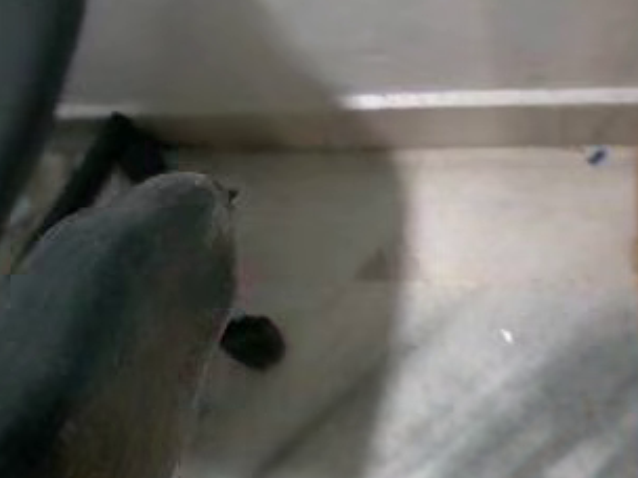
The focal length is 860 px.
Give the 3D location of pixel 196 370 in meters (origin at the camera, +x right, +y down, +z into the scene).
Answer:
(-0.013, 0.014, 0.099)

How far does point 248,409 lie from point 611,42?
52.6 cm

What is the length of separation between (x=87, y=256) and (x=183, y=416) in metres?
0.027

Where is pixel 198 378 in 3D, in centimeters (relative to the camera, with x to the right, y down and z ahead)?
(-1.3, 1.6, 10.2)

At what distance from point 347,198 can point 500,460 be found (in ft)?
1.124

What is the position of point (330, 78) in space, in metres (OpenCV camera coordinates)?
(0.012, -0.174, 0.923)

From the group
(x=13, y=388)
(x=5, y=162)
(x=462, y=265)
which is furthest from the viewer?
(x=462, y=265)

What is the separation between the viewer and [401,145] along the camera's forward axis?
0.996 meters

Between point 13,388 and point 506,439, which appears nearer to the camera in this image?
point 13,388

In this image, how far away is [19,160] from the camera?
0.576 m

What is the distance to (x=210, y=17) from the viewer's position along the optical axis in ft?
2.863

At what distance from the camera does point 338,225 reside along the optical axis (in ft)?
3.228

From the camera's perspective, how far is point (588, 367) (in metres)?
0.839

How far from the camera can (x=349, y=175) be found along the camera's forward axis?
3.310ft

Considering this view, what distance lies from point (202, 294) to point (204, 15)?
815 millimetres

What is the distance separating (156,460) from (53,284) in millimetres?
22

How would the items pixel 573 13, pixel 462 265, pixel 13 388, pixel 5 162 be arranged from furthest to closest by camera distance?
pixel 462 265 → pixel 573 13 → pixel 5 162 → pixel 13 388

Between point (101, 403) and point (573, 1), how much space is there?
780 millimetres

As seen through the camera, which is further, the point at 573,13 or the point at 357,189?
the point at 357,189

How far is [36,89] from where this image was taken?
23.09 inches

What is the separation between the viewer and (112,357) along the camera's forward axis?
72 mm

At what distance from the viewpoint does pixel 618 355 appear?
0.835 m
